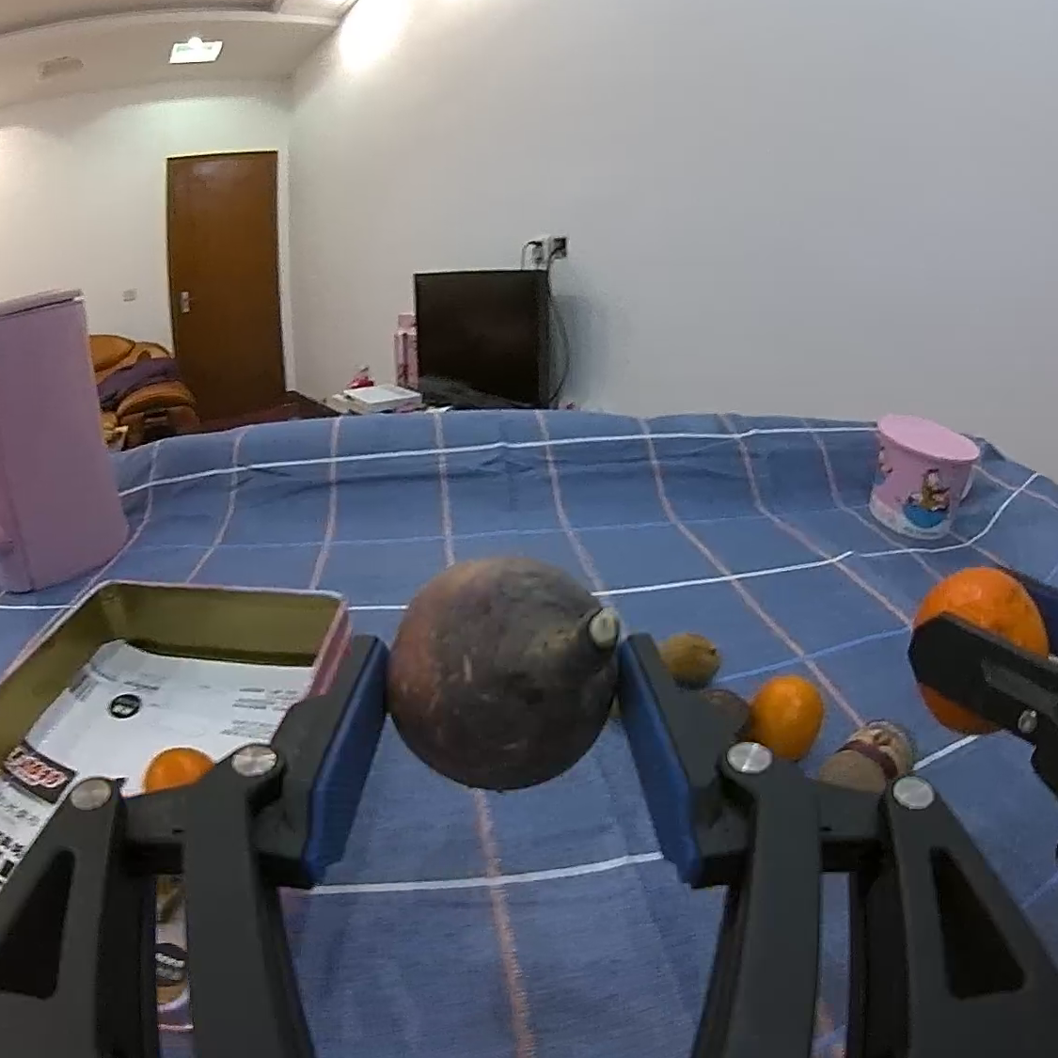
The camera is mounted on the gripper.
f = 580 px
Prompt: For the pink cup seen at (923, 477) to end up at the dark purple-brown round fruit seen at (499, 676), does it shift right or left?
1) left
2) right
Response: 1

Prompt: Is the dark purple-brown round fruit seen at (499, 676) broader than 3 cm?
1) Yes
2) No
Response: 1

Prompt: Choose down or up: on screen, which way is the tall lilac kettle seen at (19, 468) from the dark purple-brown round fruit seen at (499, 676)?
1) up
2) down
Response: 1

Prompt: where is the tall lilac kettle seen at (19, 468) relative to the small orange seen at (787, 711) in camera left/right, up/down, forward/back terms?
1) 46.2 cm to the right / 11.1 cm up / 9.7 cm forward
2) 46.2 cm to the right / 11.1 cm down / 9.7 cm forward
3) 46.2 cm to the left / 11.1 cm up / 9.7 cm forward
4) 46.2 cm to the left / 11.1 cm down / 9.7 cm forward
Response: 3

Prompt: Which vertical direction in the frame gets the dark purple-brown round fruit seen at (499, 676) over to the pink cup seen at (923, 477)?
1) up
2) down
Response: 1

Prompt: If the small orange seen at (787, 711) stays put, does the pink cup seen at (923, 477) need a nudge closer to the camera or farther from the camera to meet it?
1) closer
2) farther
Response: 1

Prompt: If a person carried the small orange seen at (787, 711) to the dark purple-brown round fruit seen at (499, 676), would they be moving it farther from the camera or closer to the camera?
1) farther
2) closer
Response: 2

